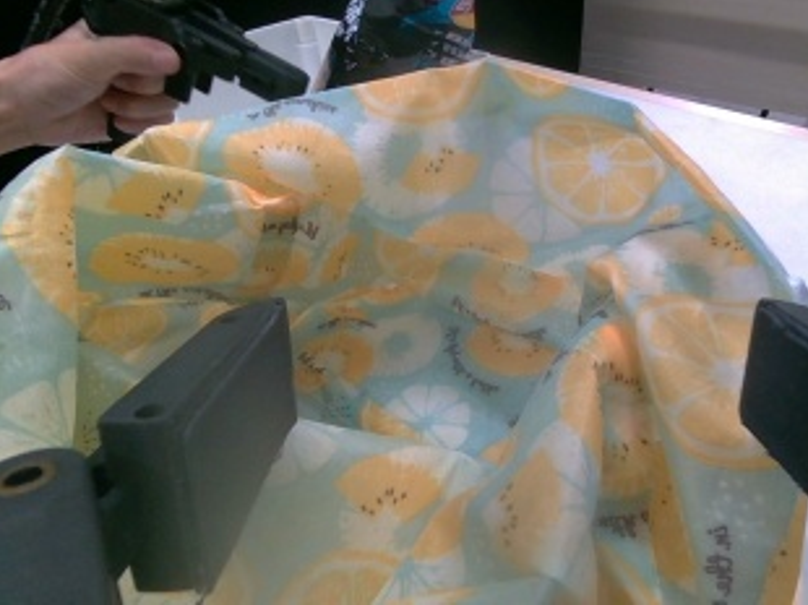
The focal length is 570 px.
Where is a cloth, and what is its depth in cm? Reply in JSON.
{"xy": [517, 269], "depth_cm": 21.0}
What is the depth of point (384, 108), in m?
0.20
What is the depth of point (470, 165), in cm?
20.7
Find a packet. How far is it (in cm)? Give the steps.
Pixel: (407, 24)
Opposite edges: (337, 33), (473, 33)
Size in the image = 473 − 337 = 136 px
Real size ≈ 10.8 cm
Depth = focal length × real size ÷ size in the image = 570 × 10.8 ÷ 136 = 45.3 cm
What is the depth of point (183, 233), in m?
0.18
